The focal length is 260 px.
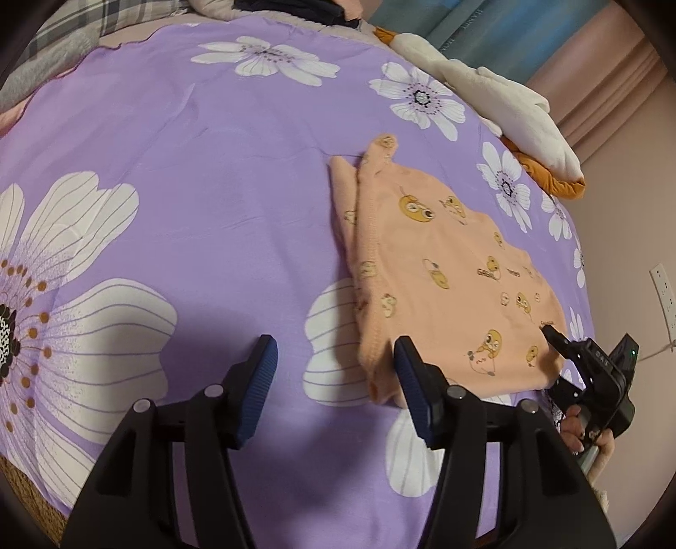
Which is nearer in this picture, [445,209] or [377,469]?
[377,469]

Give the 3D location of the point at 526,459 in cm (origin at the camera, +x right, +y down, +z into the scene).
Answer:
(5.2, 5.1, 4.4)

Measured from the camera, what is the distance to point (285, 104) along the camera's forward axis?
0.239m

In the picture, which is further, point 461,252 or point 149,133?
point 461,252

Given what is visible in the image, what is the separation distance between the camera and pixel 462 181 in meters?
0.368

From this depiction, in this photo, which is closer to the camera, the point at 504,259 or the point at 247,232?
the point at 247,232

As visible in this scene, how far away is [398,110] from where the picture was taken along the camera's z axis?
39.9 centimetres

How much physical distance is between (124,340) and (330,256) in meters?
0.130

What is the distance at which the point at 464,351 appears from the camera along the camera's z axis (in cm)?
16.9

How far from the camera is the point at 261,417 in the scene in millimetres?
103

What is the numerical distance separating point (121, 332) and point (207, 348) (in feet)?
0.144

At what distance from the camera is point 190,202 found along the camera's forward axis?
5.30 inches

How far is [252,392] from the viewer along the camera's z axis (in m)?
0.081

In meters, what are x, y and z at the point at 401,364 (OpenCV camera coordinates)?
(0.027, 0.038, 0.107)

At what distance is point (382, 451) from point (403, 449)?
0.047 feet

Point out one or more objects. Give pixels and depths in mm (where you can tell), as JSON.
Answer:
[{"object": "socket", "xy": [666, 296]}, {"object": "purple flowered bed cover", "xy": [190, 177], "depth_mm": 142}]

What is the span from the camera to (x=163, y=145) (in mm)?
142

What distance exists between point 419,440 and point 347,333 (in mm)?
81
